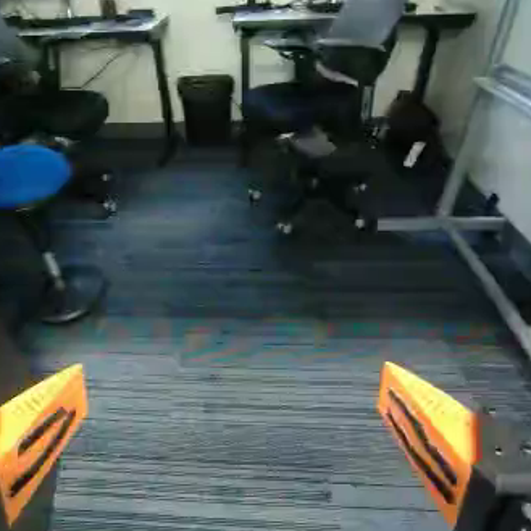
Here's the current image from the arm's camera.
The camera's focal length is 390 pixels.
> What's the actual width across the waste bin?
0.30 m
